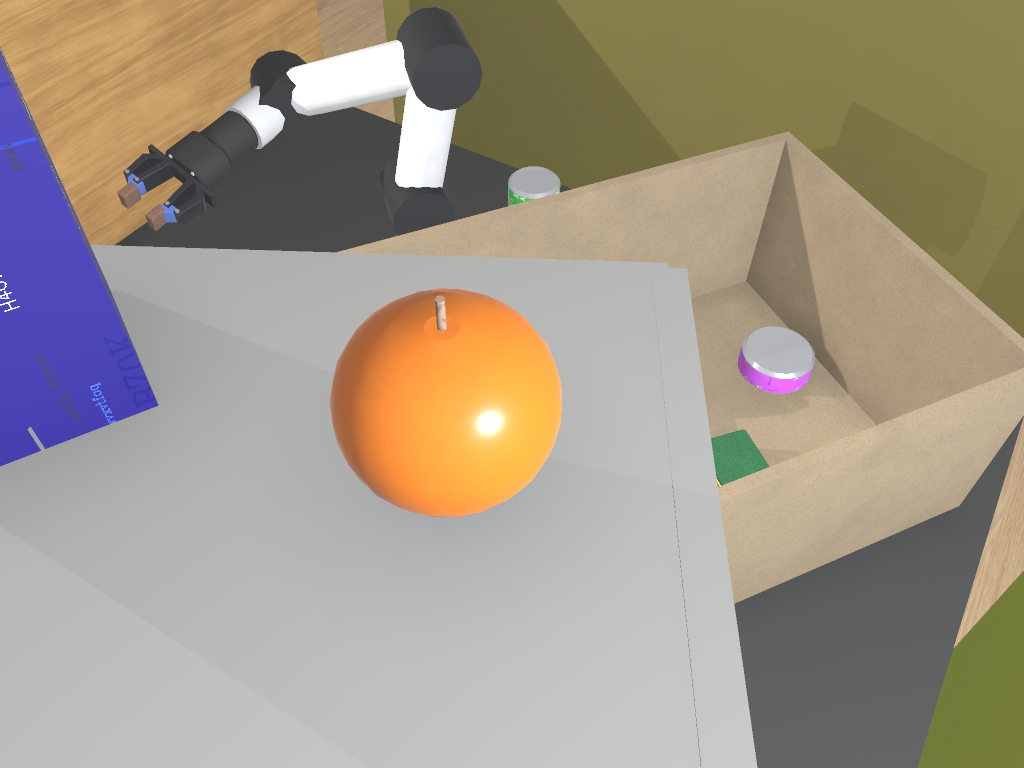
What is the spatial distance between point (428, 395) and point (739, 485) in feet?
1.701

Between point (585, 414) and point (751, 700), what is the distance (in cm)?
61.7

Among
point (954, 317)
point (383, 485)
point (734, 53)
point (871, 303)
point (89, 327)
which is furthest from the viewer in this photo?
point (734, 53)

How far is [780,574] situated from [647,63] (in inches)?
32.03

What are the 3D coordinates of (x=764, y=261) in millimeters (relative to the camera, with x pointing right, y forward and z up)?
(320, 1117, 155)

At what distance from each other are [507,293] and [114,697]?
181mm

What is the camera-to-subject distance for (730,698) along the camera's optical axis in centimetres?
22.6

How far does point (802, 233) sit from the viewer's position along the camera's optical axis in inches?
40.53

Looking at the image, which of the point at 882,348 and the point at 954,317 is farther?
the point at 882,348

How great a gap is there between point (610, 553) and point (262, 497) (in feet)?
0.344

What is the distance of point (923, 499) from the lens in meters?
0.879

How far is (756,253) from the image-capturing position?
112.8cm

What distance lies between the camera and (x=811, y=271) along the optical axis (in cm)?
103.5

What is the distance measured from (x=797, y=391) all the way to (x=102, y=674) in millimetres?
930

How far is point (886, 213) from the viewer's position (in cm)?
127.4

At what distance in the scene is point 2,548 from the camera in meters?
0.253

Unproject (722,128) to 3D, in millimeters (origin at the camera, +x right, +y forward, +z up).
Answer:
(317, 1327, 384)

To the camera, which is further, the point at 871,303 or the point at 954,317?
the point at 871,303

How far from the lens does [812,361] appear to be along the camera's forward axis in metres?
1.029

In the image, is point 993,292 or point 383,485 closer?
point 383,485

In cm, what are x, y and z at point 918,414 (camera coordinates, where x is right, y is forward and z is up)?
(34.1, 74.1, -2.6)

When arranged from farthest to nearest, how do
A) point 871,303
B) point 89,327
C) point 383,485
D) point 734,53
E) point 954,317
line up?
point 734,53, point 871,303, point 954,317, point 89,327, point 383,485

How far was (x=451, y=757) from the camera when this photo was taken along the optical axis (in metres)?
0.216
